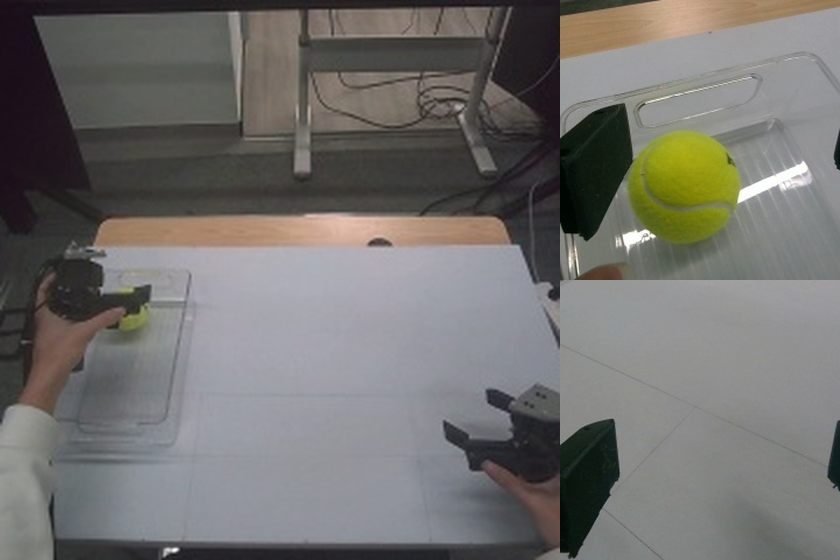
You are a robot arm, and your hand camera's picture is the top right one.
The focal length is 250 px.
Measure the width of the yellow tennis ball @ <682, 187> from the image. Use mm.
59 mm.
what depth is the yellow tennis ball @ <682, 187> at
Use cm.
12.7 cm.
